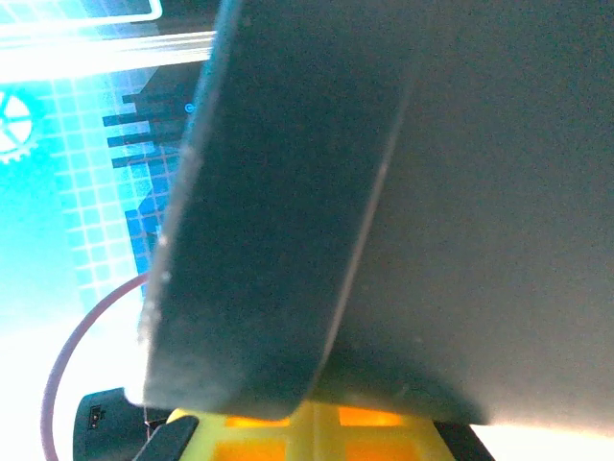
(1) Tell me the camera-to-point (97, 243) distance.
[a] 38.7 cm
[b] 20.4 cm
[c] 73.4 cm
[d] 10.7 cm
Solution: c
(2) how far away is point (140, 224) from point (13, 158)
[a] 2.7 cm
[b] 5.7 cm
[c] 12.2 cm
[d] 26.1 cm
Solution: d
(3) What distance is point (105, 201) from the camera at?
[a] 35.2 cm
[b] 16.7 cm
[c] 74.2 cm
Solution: c
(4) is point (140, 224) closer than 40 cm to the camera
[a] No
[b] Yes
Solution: a
